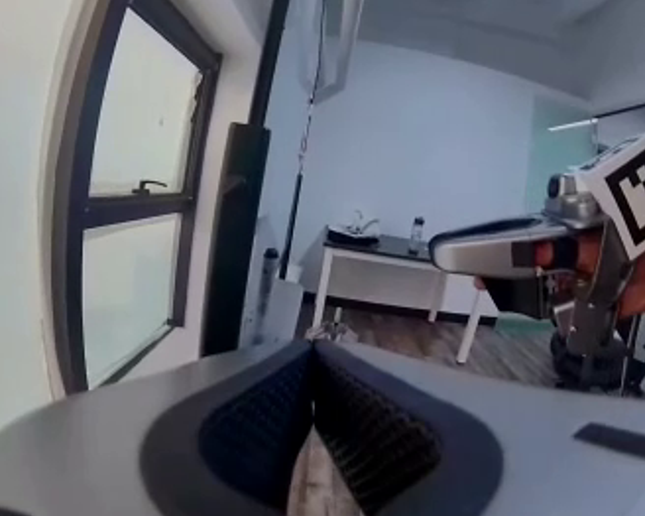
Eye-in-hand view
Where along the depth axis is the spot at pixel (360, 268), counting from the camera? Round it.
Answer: ~277 centimeters
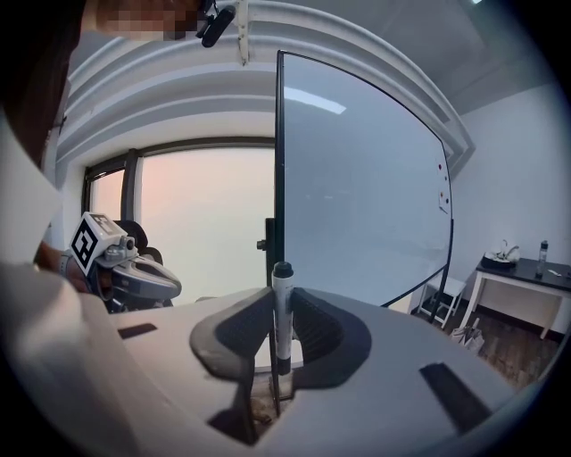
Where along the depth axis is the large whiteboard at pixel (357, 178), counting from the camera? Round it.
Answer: ~33 centimeters
